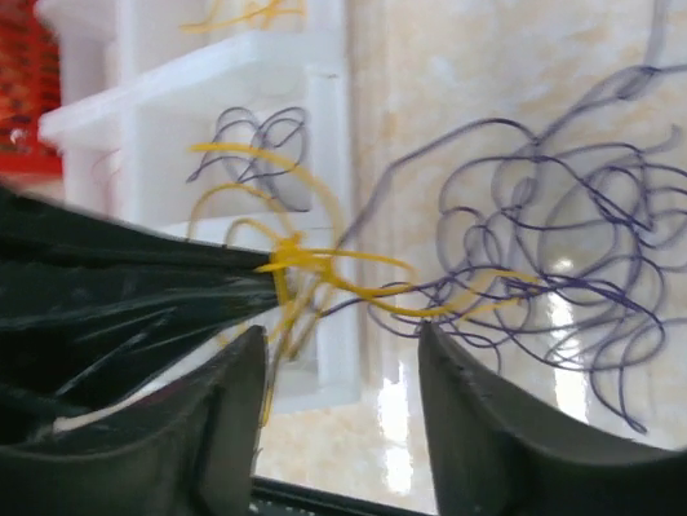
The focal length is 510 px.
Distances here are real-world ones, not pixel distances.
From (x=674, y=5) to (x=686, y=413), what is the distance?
0.713ft

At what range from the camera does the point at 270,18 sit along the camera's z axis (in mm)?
423

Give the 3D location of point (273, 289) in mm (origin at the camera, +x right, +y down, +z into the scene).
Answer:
(-23, 10, 166)

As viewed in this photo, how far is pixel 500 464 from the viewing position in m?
0.07

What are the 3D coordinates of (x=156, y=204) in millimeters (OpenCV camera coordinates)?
(-153, -44, 420)

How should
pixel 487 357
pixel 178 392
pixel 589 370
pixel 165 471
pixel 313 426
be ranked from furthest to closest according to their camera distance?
pixel 313 426 > pixel 487 357 > pixel 589 370 > pixel 178 392 > pixel 165 471

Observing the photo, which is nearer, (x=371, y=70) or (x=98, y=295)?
(x=98, y=295)

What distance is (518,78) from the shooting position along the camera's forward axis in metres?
0.31

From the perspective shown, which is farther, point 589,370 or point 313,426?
point 313,426

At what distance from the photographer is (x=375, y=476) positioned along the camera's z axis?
0.38 metres

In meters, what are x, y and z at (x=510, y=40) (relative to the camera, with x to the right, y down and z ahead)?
(0.105, -0.136, 0.314)

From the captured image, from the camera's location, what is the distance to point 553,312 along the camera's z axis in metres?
0.30

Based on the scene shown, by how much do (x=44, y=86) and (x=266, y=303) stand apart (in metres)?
0.51

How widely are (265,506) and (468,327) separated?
250mm

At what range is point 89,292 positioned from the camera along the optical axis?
134 millimetres

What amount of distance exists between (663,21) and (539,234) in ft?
0.43

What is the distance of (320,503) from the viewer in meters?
0.40

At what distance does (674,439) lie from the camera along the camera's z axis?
26.5cm

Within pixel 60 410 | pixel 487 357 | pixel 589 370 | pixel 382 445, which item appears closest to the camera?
pixel 60 410

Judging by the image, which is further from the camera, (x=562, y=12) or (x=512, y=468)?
(x=562, y=12)

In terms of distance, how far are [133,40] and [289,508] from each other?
404mm

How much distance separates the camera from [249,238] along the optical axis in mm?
354

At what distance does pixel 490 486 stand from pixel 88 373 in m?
0.13
